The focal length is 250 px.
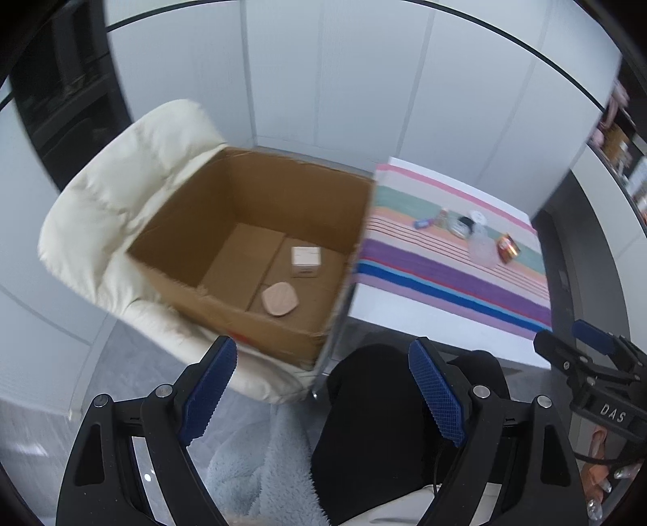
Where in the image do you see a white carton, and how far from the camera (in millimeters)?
[306, 261], 473 millimeters

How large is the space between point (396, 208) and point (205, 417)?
0.60 meters

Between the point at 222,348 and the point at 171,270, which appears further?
the point at 171,270

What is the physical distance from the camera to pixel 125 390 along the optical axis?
69.5cm

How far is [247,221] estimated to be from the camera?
57.0 centimetres

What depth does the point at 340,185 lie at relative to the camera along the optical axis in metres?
0.40

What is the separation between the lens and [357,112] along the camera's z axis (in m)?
1.05

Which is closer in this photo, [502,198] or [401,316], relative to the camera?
[401,316]

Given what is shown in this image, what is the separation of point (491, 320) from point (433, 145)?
38.38 inches

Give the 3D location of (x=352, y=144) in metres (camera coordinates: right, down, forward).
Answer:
(0.170, -0.713, 1.230)

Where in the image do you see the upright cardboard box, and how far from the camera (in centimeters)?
[258,226], 57.1 centimeters

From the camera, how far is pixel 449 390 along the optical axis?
0.07 m

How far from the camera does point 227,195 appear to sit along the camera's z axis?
1.608 feet

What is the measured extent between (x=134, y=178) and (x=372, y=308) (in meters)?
0.56

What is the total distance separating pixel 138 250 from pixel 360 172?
1276 millimetres

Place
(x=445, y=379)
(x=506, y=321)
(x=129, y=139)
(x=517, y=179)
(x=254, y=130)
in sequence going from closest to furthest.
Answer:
(x=445, y=379) → (x=129, y=139) → (x=506, y=321) → (x=517, y=179) → (x=254, y=130)

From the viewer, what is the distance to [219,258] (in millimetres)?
527

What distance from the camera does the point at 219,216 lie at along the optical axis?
49.1cm

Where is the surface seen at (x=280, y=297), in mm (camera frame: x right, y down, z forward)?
(-78, 45, 471)
